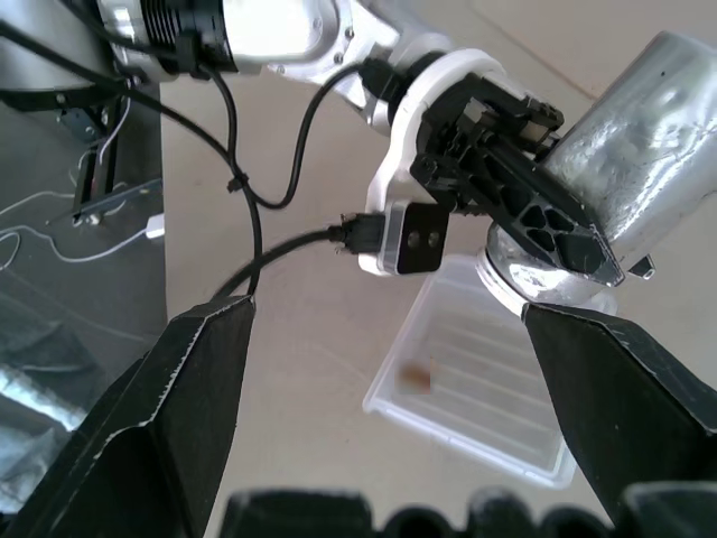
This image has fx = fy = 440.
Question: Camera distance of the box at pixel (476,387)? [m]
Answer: 0.257 m from the camera.

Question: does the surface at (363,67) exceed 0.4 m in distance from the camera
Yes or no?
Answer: No.

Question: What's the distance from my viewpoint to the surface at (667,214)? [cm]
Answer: 14.7 cm, roughly.

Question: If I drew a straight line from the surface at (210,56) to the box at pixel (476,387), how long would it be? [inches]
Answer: My estimate is 9.2 in.

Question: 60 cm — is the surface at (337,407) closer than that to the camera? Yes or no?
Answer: Yes.

